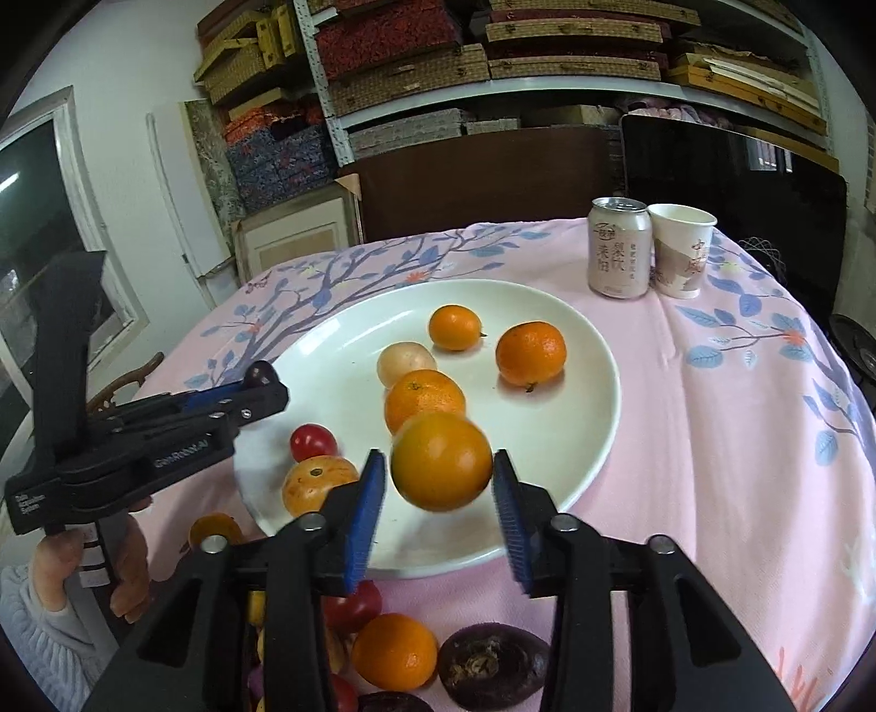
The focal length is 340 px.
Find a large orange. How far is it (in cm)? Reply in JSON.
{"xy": [442, 458], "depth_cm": 10.7}
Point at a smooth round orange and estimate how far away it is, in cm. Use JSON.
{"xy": [421, 391], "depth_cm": 18.2}
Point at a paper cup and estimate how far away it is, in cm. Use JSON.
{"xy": [683, 231], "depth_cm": 22.5}
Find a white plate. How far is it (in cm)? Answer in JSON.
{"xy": [554, 431], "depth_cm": 18.9}
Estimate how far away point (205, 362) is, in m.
0.374
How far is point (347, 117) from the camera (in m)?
0.878
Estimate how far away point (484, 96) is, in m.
0.777
